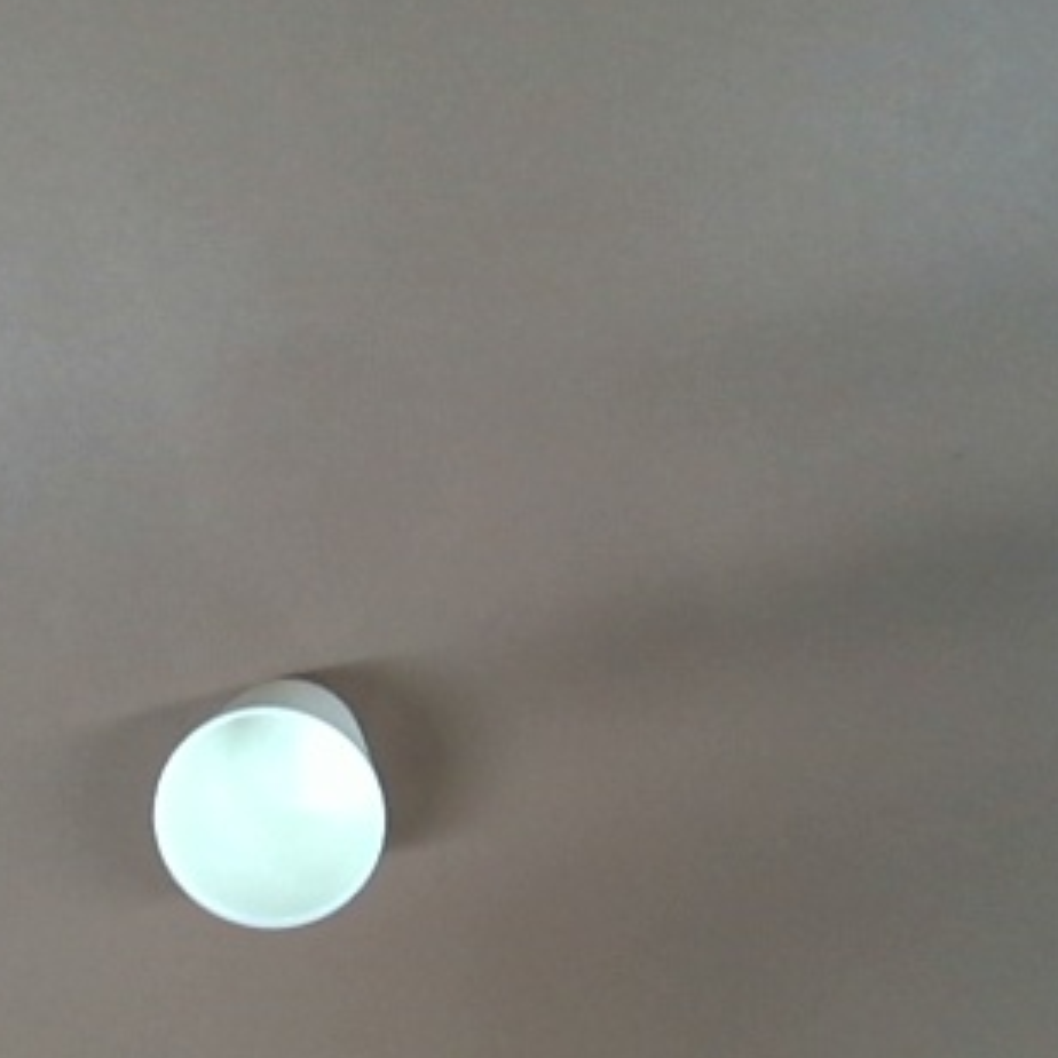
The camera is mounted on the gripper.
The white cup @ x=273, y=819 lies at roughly 45.1 cm from the camera.
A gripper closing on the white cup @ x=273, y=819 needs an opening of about 7.6 cm.
